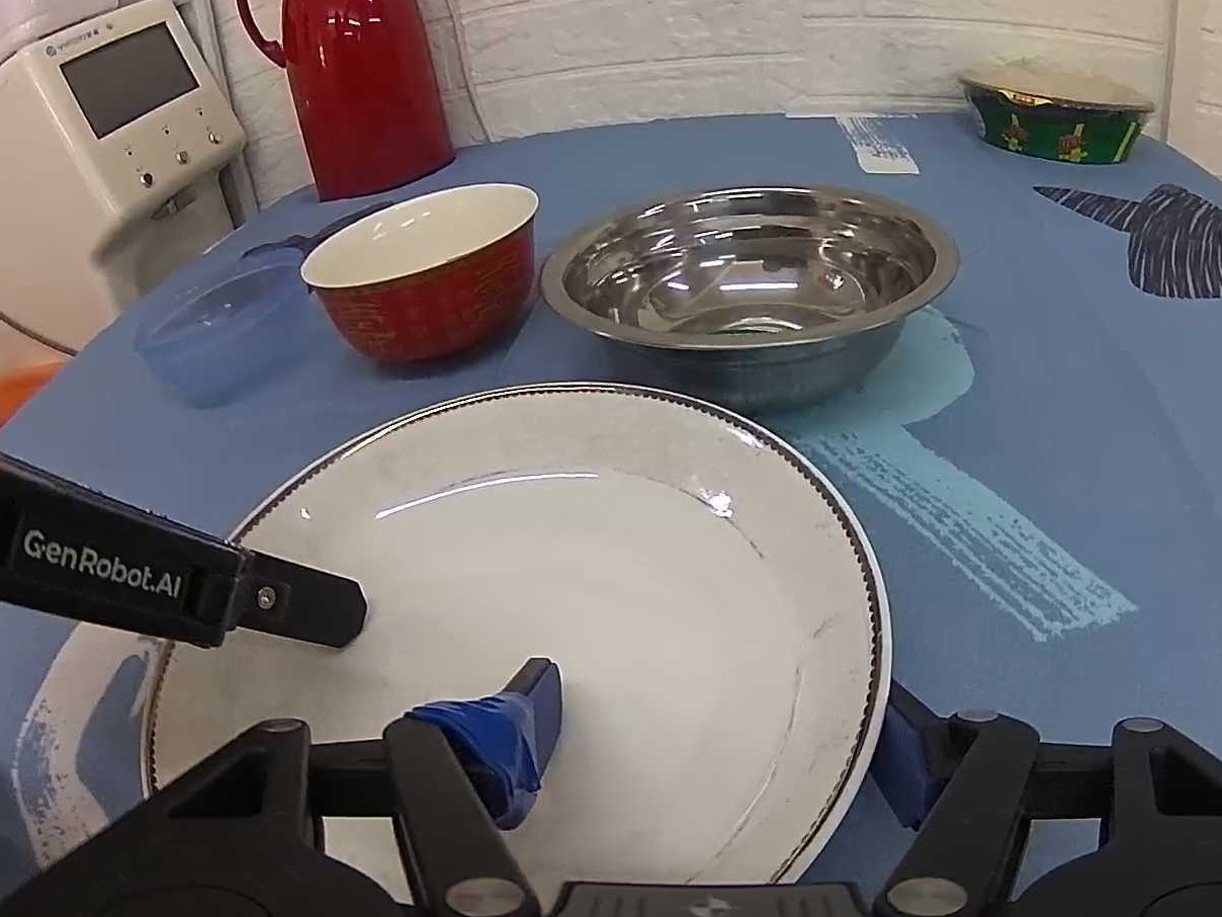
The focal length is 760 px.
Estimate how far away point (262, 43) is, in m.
0.50
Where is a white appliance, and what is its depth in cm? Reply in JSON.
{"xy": [132, 113], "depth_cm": 48.9}
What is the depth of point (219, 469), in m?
0.27
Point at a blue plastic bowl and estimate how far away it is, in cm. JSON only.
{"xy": [227, 333], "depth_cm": 28.5}
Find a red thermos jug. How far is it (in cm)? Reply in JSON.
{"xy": [356, 54], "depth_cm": 51.4}
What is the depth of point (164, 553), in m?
0.10
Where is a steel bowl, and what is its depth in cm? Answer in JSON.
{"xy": [766, 297], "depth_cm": 29.2}
